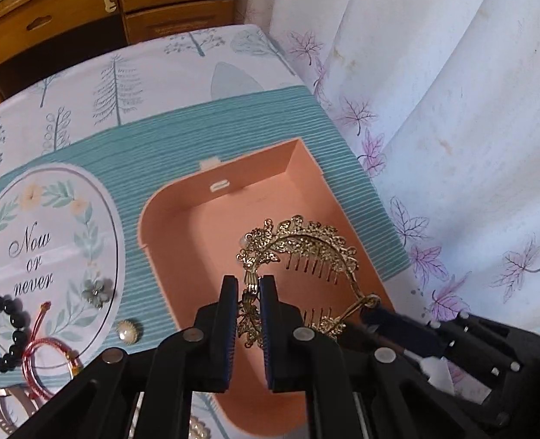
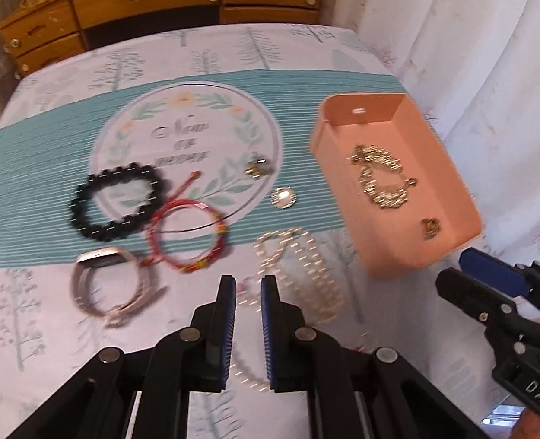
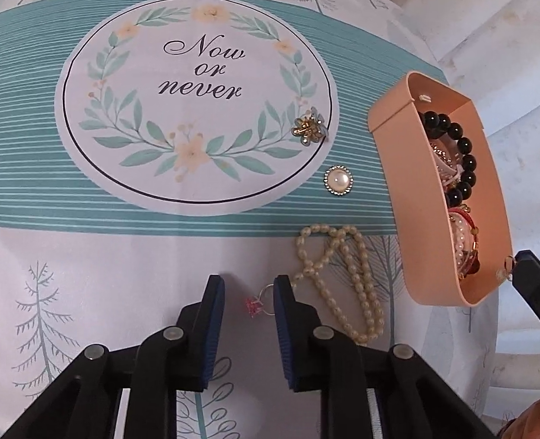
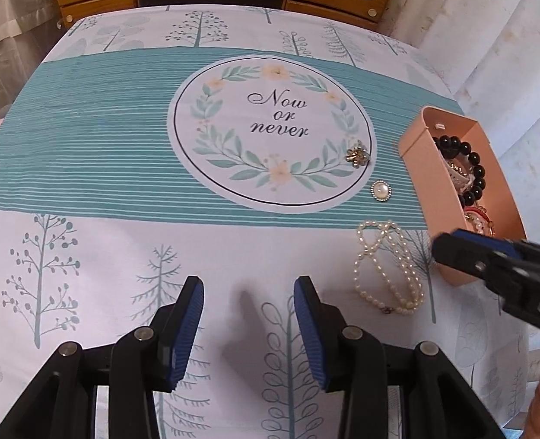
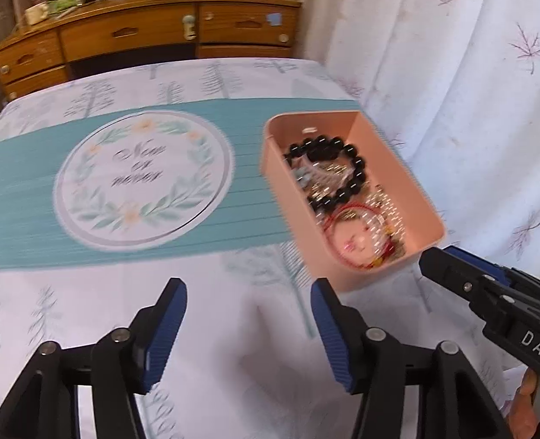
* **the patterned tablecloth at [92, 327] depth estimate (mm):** 159
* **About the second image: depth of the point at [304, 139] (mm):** 270
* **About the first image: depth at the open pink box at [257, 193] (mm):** 224
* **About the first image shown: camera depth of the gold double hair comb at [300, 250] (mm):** 131
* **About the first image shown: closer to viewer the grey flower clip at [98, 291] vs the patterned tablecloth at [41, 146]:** grey flower clip
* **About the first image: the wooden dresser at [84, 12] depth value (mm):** 421
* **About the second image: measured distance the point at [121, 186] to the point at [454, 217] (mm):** 342
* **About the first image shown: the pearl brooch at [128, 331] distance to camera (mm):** 162
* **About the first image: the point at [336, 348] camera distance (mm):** 74
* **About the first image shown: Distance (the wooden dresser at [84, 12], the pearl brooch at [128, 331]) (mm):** 807
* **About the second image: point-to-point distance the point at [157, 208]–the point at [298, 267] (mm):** 130
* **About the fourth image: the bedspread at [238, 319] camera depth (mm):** 164
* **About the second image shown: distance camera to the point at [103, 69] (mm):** 299
